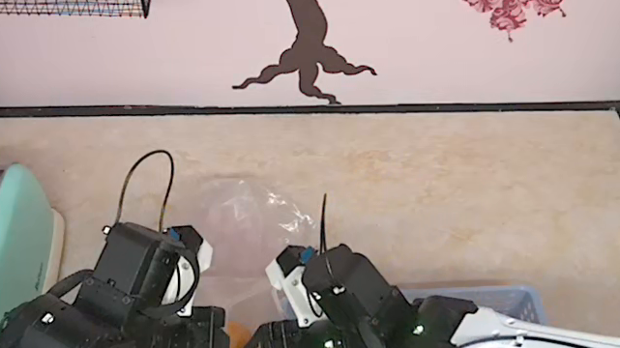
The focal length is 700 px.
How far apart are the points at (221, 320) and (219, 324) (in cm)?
0.9
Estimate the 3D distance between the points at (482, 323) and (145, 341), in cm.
29.2
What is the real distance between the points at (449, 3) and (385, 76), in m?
0.17
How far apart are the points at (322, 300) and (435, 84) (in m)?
0.71
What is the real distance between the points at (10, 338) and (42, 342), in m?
0.02
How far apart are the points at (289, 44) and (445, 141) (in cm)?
31.4
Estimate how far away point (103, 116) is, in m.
1.23
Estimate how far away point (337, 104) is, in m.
1.26
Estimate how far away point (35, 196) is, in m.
1.00
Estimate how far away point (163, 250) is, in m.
0.60
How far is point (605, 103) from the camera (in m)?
1.27
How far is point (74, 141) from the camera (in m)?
1.20
